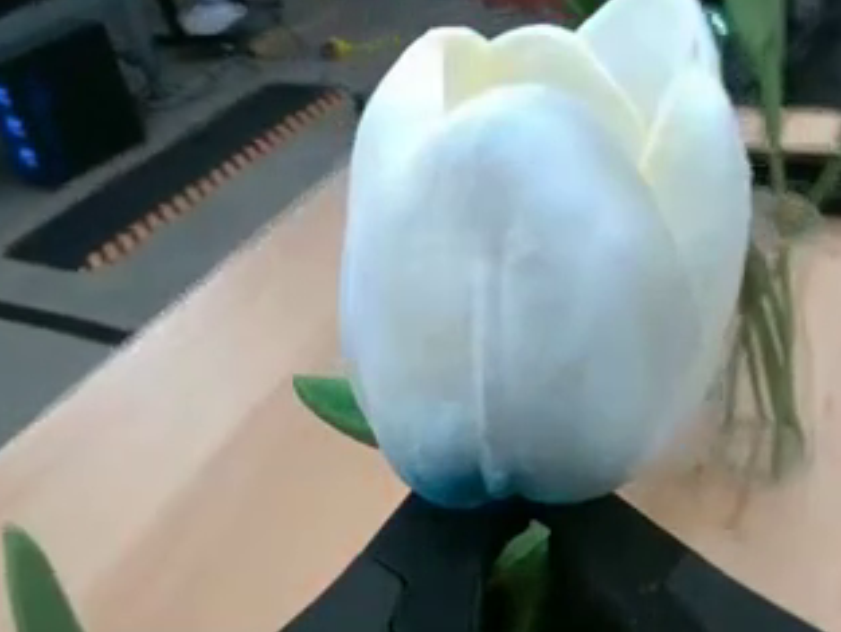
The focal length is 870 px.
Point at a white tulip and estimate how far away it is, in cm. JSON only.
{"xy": [544, 286], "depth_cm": 8.2}
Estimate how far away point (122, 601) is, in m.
0.266
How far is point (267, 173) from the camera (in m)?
2.844
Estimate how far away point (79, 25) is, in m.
3.101
